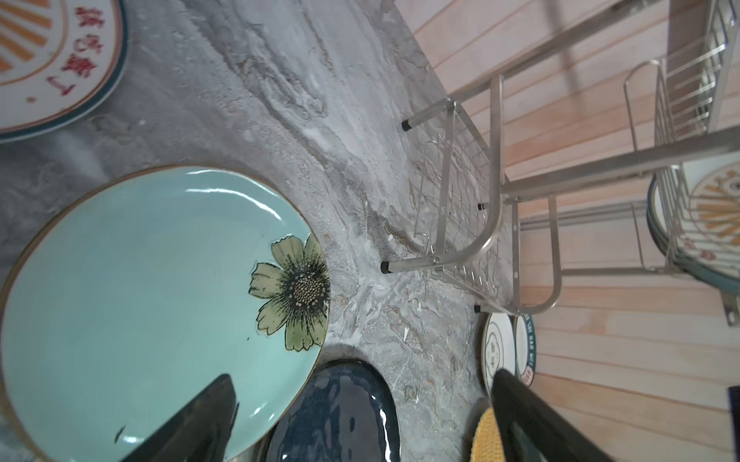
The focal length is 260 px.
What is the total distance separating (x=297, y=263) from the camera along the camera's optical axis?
9.86 inches

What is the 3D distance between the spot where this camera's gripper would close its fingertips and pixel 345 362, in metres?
0.194

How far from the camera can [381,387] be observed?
30.4 centimetres

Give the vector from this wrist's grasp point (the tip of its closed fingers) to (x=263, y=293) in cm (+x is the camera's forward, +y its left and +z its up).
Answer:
(13.5, 8.7, 0.5)

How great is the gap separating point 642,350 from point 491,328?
1.311 ft

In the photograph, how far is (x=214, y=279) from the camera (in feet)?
0.677

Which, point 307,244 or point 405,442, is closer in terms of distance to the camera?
point 307,244

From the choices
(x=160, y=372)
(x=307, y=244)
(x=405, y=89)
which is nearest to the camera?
(x=160, y=372)

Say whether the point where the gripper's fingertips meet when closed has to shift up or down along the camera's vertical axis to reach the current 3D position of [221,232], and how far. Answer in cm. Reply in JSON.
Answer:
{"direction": "up", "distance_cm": 5.5}

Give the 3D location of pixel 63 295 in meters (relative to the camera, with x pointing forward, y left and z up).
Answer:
(0.150, 0.174, -0.031)

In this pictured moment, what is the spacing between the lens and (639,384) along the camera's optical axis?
612 millimetres

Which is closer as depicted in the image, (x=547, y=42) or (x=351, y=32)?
(x=547, y=42)

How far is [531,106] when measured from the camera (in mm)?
580

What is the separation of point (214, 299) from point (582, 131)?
2.607 ft

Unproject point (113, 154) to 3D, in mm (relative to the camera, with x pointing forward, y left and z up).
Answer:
(174, 167, 53)

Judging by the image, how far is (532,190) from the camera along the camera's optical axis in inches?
10.05

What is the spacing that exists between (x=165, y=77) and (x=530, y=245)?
102.0 cm

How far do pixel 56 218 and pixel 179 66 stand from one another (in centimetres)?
13.7

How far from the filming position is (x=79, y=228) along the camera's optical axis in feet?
0.509

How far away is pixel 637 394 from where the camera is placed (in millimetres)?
607

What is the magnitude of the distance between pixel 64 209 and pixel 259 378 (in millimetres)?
170

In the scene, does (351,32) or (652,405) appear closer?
(351,32)

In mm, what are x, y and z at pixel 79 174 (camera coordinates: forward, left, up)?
(161, 176, 37)

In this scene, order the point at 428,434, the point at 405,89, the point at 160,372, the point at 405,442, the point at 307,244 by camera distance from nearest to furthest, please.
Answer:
the point at 160,372 < the point at 307,244 < the point at 405,442 < the point at 428,434 < the point at 405,89

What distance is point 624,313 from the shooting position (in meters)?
0.677

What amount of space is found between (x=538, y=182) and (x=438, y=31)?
40.3 centimetres

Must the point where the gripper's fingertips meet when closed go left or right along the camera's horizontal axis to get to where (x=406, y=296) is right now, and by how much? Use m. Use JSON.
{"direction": "right", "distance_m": 0.067}
